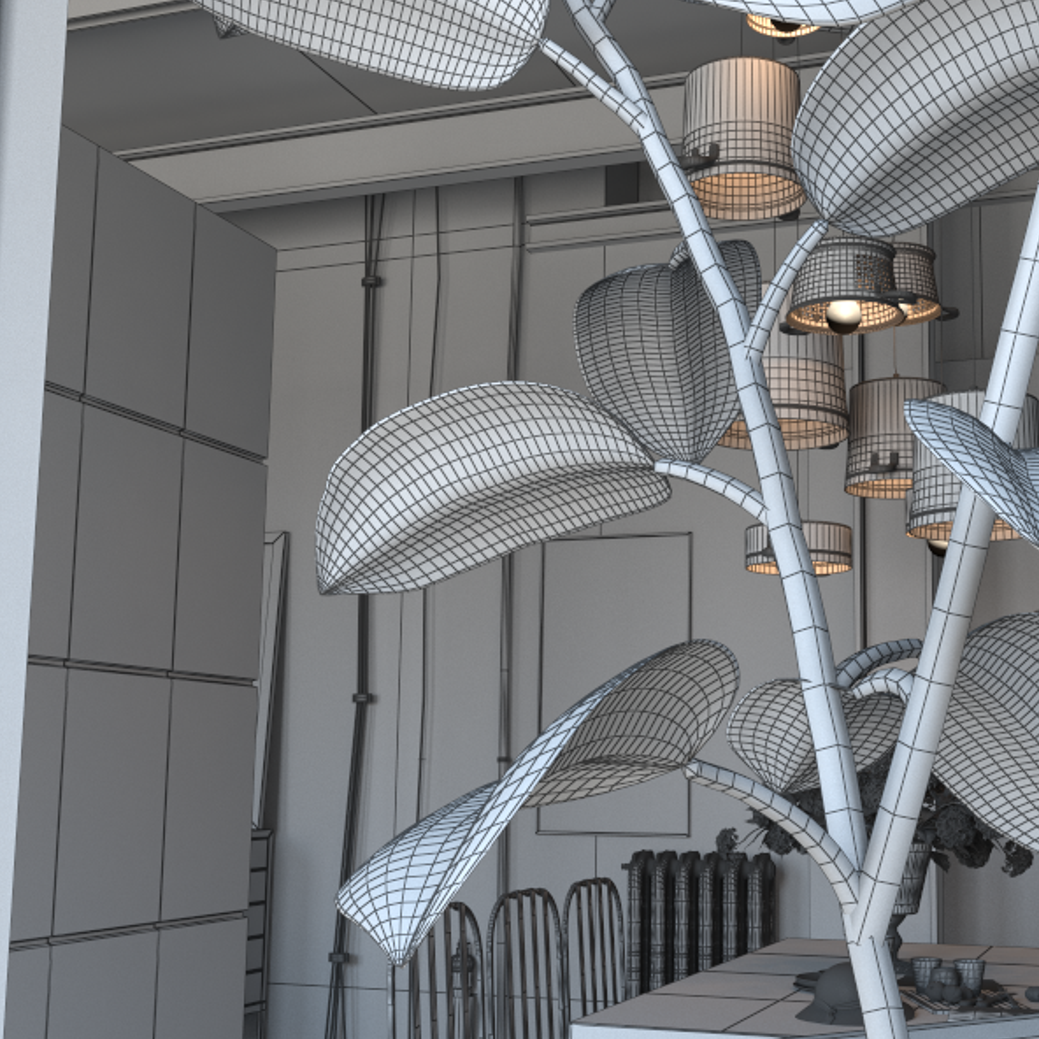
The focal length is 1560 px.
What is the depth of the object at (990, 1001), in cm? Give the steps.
Endpoints: (906, 1003), (1026, 1004)
True size ≈ 26.2 cm
Apparent size = sqrt((1026 - 906)^2 + (1004 - 1003)^2) = 120 px
Depth = focal length * true size / apparent size = 1560 * 26.2 / 120 = 340.6 cm
